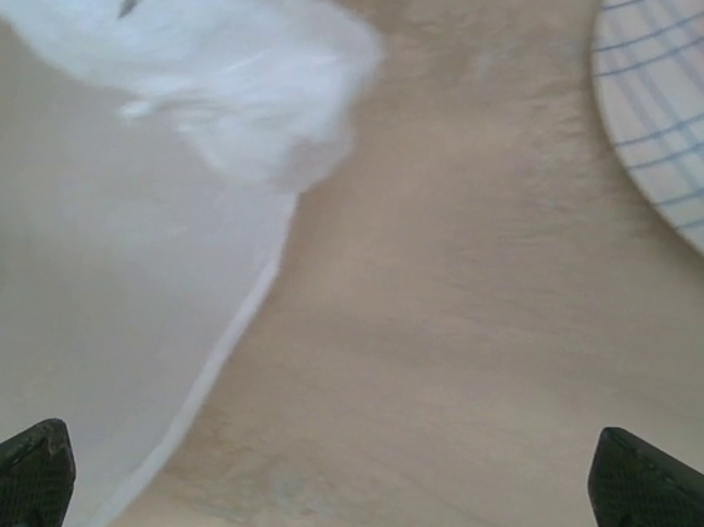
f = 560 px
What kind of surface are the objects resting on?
A beige-brown, lightly mottled surface.
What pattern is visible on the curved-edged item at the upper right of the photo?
It has a grid of blue lines on a white background.
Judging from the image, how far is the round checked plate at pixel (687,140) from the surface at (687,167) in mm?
~14 mm
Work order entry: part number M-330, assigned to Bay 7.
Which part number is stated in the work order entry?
M-330
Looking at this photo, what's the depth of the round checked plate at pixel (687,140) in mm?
~254 mm
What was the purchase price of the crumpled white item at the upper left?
The photo cannot show its price.
